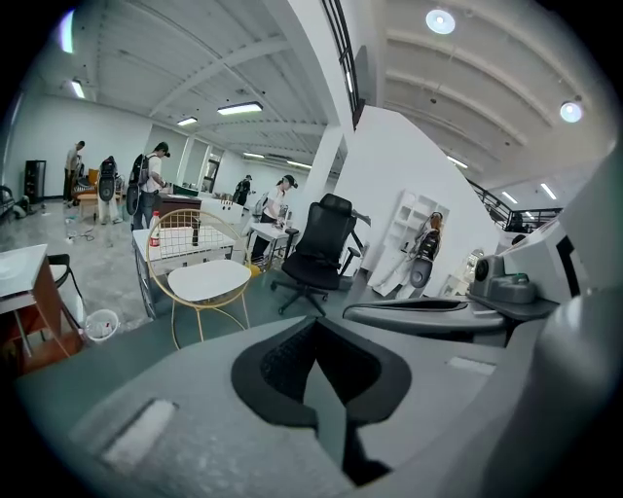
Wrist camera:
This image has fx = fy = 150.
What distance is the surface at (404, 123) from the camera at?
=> 229.3 cm from the camera.
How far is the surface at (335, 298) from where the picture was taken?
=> The camera is 171.5 cm from the surface at (335, 298).
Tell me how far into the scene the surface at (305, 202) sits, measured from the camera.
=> Roughly 225.6 cm.
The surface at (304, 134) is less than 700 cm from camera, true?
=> yes
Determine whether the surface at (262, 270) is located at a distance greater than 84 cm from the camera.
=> yes
